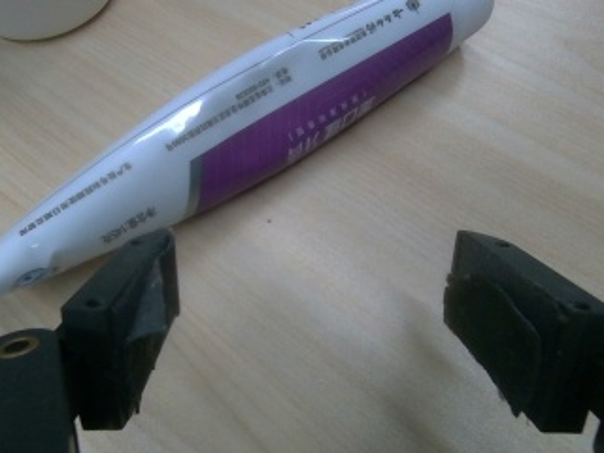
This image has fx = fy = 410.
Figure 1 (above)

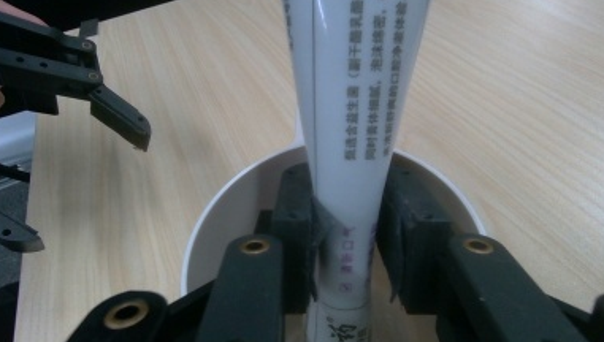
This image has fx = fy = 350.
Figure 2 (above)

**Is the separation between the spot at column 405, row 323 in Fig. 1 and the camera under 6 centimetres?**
no

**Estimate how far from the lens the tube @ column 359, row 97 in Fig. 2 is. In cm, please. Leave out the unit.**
5.9

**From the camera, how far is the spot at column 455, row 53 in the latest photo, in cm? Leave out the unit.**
30.1

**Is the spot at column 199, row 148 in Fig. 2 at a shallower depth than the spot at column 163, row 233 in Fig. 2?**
no

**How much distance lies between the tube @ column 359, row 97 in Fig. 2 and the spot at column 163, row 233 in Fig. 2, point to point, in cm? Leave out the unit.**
19.1

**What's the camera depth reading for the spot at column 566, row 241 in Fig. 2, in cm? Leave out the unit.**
17.9

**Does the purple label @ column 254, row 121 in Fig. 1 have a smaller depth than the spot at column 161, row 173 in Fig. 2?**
yes

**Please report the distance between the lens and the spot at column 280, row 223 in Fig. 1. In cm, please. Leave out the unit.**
13.8

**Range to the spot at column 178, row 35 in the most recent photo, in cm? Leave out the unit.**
37.7

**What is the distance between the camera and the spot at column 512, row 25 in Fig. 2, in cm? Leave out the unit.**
31.9

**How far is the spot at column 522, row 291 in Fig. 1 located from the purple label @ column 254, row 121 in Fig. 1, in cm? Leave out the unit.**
8.5

